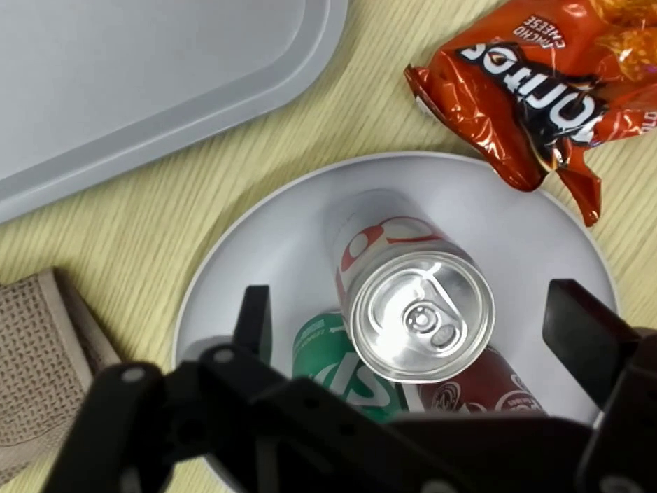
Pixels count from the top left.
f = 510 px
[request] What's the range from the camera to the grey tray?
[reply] about 25.6 centimeters
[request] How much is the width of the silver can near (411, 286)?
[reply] about 5.2 centimeters
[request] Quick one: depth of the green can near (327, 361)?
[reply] about 24.5 centimeters
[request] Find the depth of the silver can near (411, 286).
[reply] about 18.5 centimeters
